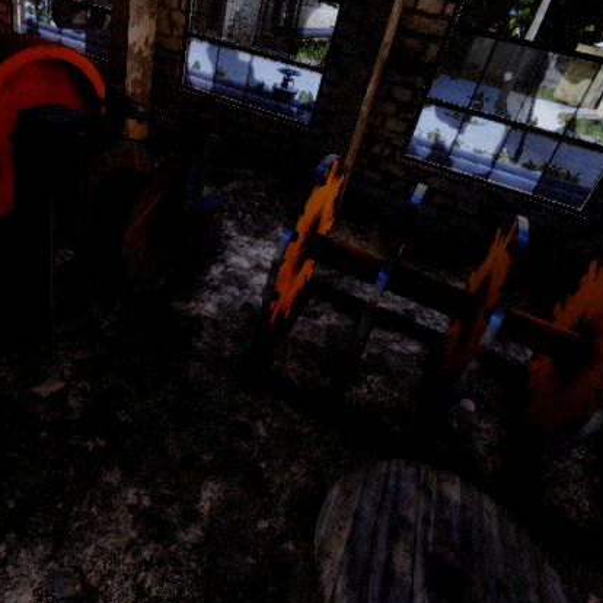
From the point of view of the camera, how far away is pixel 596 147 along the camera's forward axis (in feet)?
22.9

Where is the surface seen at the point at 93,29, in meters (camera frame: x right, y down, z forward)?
(-7.29, -9.56, 14.65)

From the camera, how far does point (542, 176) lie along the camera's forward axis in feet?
37.1

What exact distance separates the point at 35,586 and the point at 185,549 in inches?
38.0

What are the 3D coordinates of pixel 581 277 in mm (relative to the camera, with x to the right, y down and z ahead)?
(2844, -297, 5158)

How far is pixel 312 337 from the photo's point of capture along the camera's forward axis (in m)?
5.73

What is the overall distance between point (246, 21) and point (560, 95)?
80.9 ft

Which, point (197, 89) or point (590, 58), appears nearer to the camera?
point (590, 58)

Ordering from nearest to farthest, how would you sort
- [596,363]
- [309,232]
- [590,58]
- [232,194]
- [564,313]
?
[596,363] < [309,232] < [564,313] < [590,58] < [232,194]

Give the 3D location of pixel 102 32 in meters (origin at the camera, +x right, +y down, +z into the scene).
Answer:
(-7.08, -9.59, 14.91)

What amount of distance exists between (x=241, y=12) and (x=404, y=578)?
34.2 metres

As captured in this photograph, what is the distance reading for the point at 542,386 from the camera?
507 cm

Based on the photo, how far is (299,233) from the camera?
177 inches

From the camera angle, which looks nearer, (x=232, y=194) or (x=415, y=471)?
(x=415, y=471)

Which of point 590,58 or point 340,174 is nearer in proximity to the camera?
point 340,174

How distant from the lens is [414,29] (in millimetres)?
6881

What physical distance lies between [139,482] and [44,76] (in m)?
5.17

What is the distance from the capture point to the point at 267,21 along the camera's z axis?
3059 cm

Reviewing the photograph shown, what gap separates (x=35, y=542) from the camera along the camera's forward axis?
10.4 feet

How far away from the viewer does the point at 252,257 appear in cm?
687

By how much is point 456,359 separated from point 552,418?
913mm

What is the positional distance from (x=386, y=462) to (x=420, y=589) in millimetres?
807

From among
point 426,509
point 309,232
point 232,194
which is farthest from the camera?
point 232,194
